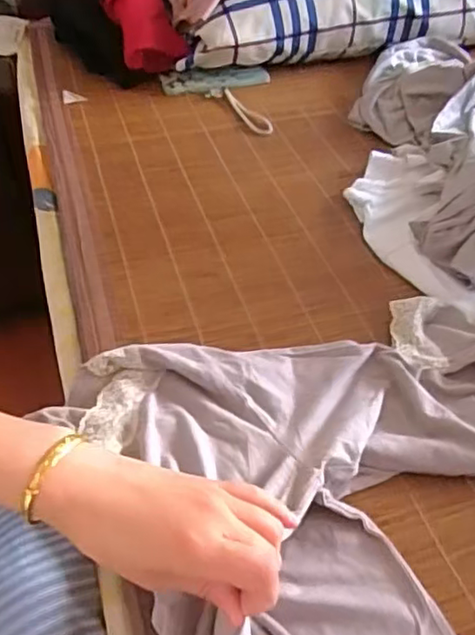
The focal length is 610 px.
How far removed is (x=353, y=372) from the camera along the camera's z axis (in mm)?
516

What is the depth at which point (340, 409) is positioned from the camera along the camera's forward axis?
484 millimetres

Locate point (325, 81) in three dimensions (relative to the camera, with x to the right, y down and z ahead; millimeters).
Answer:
(139, -372, 942)

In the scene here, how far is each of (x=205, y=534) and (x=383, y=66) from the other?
31.82 inches

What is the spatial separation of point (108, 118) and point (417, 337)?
1.797ft

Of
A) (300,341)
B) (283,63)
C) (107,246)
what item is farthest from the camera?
(283,63)

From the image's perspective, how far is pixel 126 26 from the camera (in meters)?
0.908

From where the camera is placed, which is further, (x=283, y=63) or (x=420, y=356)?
(x=283, y=63)

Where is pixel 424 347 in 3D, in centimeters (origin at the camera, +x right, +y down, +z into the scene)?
(16.9, 2.6, 54.5)

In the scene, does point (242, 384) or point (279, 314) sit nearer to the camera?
point (242, 384)

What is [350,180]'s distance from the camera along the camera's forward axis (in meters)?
0.735

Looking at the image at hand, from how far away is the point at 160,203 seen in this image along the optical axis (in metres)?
0.709

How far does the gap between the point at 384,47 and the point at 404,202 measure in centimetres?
40.2

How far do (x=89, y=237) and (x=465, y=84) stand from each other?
0.528m

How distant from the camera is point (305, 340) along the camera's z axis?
0.560 m

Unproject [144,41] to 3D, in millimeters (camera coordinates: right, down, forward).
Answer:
(-133, -399, 873)

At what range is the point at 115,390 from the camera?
48.9 cm

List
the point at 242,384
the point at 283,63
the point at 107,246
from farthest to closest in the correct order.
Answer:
the point at 283,63 → the point at 107,246 → the point at 242,384

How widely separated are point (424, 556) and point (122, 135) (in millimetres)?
641

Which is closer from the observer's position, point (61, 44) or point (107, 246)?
point (107, 246)

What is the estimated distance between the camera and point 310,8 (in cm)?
88.5

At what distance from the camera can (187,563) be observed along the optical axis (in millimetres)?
316

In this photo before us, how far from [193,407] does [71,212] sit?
32.6cm
